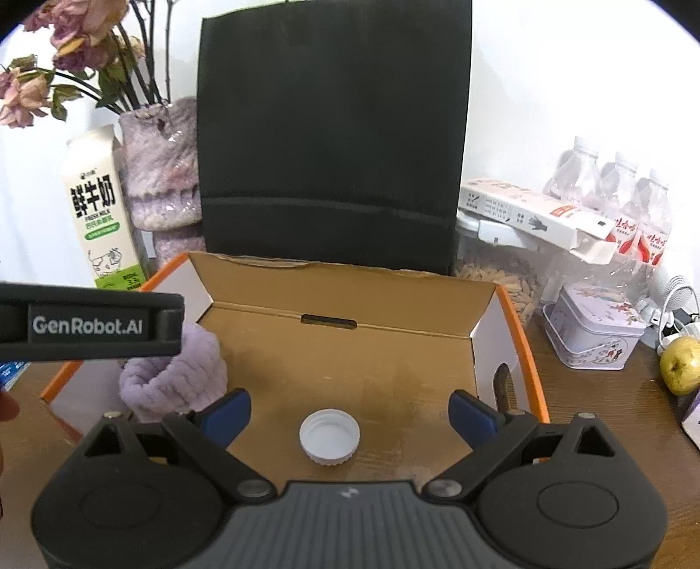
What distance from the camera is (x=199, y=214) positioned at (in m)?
0.325

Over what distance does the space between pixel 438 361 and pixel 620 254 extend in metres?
0.269

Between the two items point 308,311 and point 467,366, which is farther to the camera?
point 308,311

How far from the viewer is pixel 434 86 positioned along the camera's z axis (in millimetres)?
195

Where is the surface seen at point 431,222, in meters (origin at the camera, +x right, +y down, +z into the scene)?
(0.068, -0.080, 0.265)

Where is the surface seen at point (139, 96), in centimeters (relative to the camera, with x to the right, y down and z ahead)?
(-23.6, -24.4, 24.1)

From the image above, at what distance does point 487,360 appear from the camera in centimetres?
26.9

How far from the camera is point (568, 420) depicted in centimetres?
23.7

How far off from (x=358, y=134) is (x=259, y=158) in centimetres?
9.5

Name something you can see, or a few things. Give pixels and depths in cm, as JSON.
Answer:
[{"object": "white cap", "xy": [330, 436], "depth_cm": 21.4}]

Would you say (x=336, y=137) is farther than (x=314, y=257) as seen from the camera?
No

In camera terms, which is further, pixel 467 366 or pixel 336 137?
pixel 467 366

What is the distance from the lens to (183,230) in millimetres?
335

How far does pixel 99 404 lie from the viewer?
0.636 ft

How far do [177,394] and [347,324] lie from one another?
184mm

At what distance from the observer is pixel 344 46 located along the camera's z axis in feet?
0.640

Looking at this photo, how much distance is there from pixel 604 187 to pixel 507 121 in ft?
0.479

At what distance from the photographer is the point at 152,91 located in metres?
0.227
